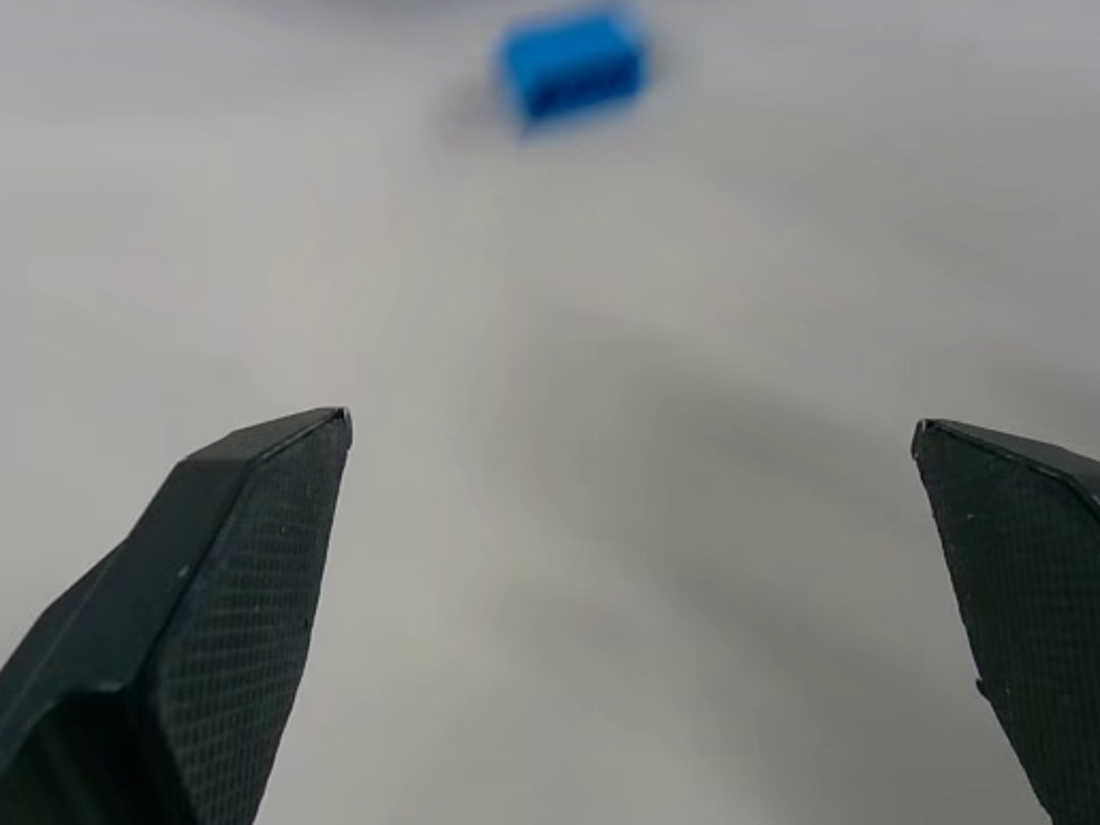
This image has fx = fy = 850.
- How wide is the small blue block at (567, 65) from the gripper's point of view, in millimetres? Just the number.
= 35
